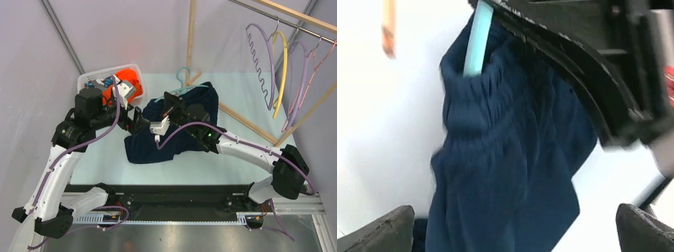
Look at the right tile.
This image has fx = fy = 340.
Is the shorts at [500, 186] located at the right of the gripper, in this picture? -> No
